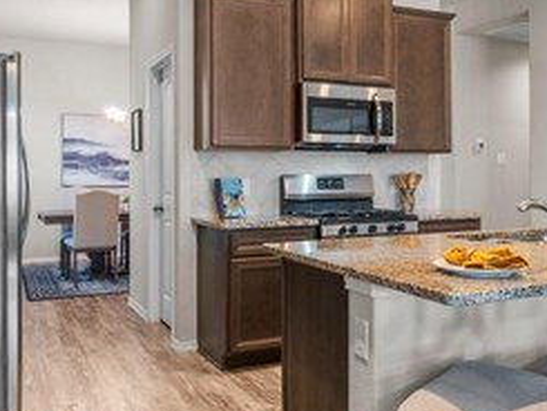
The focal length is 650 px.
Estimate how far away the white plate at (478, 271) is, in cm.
176.1
